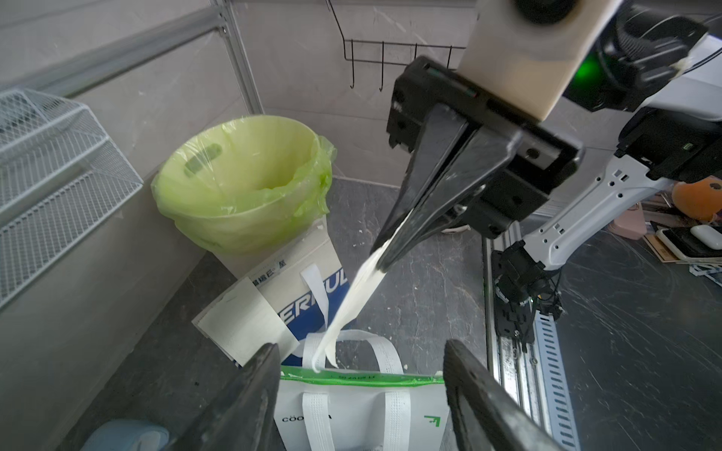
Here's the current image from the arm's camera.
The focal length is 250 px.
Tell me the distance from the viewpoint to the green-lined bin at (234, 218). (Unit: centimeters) 34.7 cm
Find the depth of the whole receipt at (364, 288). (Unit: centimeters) 13.1 cm
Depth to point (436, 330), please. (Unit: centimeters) 53.2 cm
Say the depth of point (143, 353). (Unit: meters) 0.520 m
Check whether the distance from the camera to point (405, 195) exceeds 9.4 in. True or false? false
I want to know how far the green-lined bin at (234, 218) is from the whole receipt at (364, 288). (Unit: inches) 11.0 in
